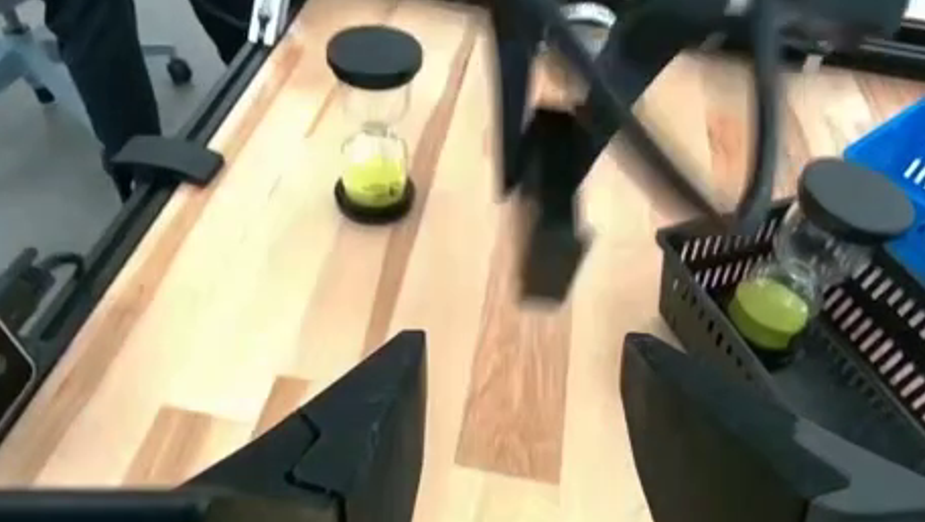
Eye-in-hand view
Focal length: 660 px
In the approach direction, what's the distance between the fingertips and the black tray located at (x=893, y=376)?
Looks like 18.4 centimeters.
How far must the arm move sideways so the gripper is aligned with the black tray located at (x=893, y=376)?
It's 20.0 centimeters to the right.
